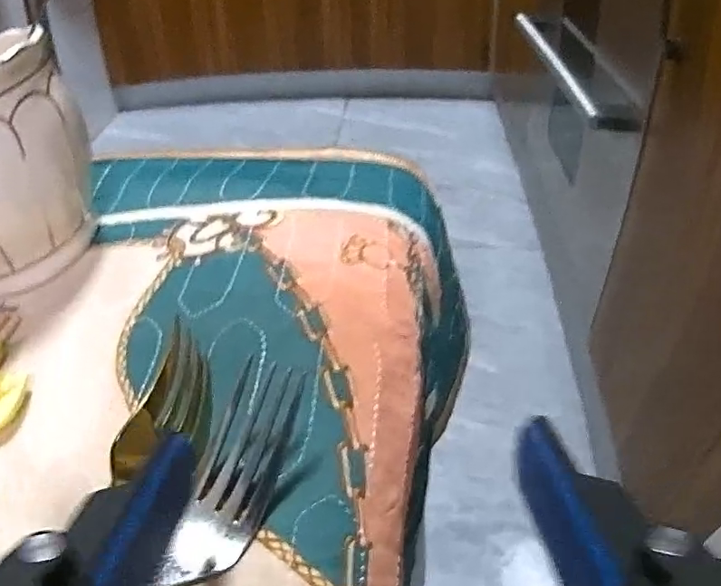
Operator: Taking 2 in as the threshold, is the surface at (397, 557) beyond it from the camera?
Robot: Yes
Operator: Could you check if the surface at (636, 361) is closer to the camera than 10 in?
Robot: No
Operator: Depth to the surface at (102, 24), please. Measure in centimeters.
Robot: Roughly 145.3 cm
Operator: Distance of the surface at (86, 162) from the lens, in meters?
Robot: Roughly 0.218 m
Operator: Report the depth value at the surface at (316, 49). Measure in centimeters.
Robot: Roughly 149.9 cm
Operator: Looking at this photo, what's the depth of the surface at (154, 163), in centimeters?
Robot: Roughly 27.8 cm
